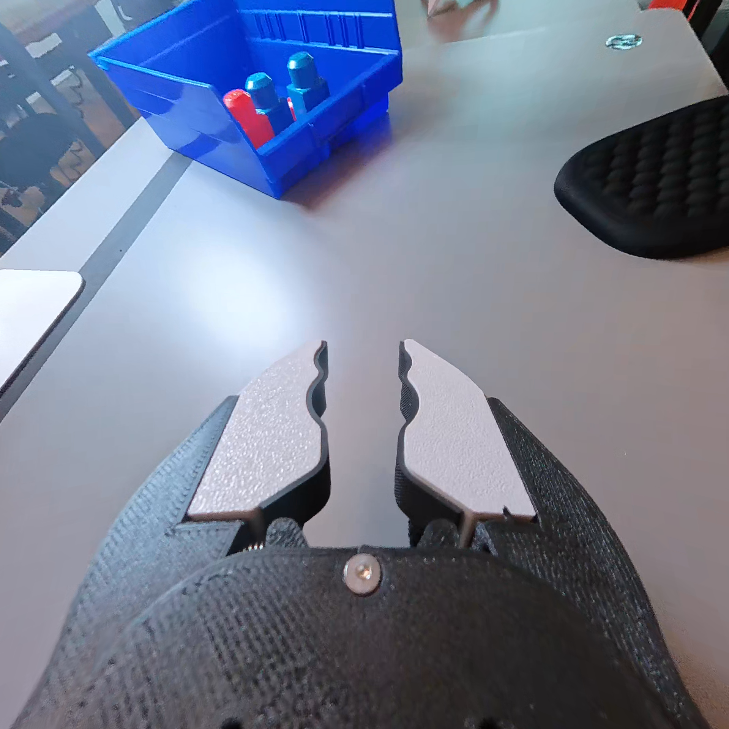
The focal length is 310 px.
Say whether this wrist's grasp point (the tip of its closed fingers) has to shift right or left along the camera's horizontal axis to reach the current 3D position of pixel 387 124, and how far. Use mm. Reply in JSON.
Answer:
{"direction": "right", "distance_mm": 27}

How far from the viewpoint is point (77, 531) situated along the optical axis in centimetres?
19.3

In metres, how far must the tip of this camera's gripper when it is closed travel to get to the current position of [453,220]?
0.182

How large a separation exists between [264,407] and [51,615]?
0.213 metres

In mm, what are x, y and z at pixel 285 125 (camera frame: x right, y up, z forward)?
(-81, 247, 316)

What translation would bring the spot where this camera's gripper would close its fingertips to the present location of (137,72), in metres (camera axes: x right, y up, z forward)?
(-0.220, 0.275, 0.153)

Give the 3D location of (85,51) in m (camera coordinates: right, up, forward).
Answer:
(-1.224, 1.374, 1.341)

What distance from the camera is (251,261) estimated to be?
287 mm

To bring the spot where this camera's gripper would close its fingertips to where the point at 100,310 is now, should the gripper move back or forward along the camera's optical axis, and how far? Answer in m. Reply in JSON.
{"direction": "forward", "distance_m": 0.148}

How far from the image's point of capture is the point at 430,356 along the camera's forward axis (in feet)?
0.375

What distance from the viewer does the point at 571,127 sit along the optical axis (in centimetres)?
29.1

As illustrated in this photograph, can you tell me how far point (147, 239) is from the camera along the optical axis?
0.335m

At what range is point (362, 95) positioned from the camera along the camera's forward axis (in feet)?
1.030

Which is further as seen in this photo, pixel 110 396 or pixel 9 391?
pixel 9 391

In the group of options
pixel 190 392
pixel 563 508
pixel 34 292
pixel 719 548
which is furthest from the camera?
pixel 34 292

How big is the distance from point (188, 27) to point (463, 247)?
0.484 m

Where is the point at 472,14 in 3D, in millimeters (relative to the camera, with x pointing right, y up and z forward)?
(197, 637, 557)

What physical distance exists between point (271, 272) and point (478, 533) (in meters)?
0.266

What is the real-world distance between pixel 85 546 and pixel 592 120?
0.528 metres

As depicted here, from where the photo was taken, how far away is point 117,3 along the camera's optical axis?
258.9 cm

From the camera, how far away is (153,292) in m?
0.291

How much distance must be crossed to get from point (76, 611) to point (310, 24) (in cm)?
54.6

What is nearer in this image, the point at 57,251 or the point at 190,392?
the point at 190,392

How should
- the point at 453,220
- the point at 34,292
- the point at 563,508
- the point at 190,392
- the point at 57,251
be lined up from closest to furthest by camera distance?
the point at 563,508, the point at 190,392, the point at 453,220, the point at 34,292, the point at 57,251

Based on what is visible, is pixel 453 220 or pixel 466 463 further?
pixel 453 220

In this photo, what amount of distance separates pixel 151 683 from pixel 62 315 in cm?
38.1

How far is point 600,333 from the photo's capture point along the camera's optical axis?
19.2 centimetres
